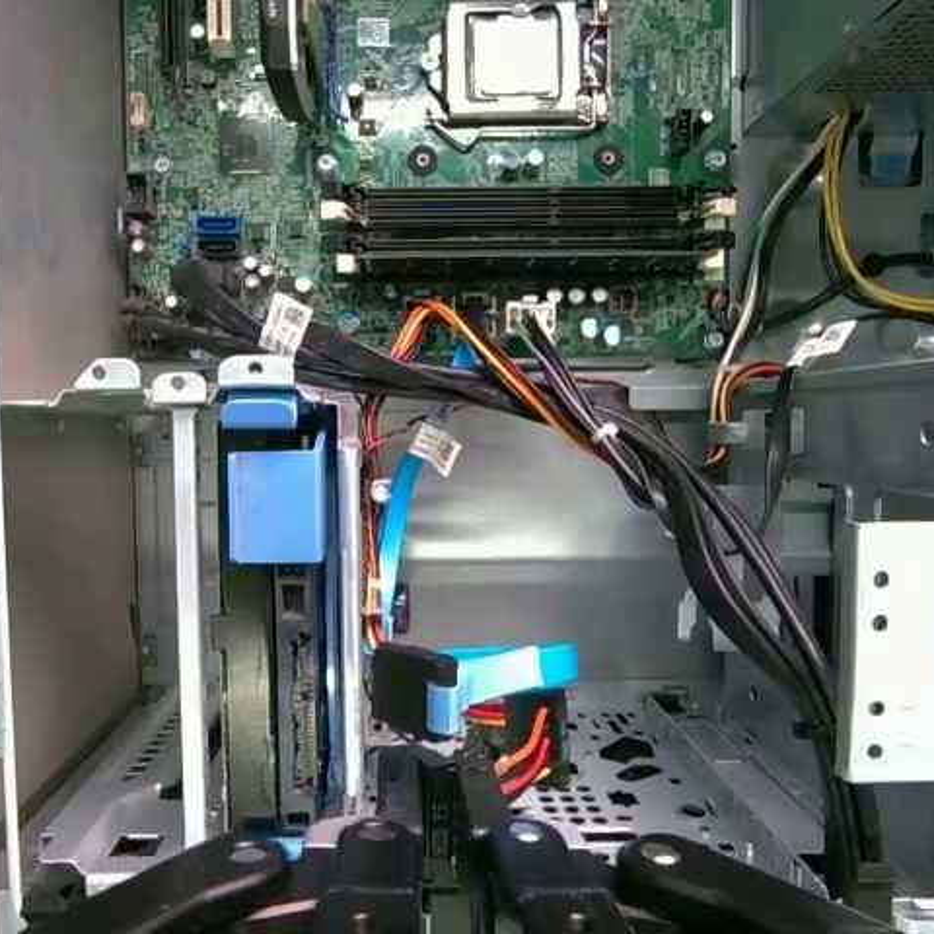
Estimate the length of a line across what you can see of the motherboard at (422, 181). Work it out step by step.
True span ≈ 24.0 cm
Edge pixels: (129, 181), (728, 181)
Span in pixels = 728 − 129 = 599 px
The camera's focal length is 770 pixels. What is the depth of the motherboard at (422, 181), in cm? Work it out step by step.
Distance = focal length × true span ÷ span in pixels = 770 × 24.0 ÷ 599 = 30.9 cm
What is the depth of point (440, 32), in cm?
30.6
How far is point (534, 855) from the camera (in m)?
0.104
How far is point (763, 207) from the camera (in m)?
0.317
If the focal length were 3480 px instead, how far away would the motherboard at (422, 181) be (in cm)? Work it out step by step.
Distance = focal length × true span ÷ span in pixels = 3480 × 24.0 ÷ 599 = 139.4 cm
